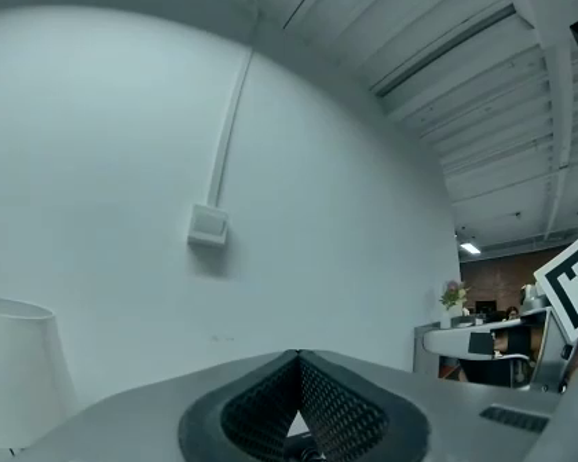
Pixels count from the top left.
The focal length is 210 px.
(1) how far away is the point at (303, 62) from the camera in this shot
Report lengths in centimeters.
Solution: Roughly 93.9 centimeters.
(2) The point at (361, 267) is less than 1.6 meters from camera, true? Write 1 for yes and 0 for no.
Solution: 1
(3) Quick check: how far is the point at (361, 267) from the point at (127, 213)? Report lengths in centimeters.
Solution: My estimate is 75.9 centimeters.
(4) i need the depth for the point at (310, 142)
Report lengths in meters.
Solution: Close to 0.785 meters.
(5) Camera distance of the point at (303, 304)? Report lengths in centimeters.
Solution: Its depth is about 58.8 centimeters.
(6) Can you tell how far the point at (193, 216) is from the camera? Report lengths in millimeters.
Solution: Somewhere near 453 millimeters.
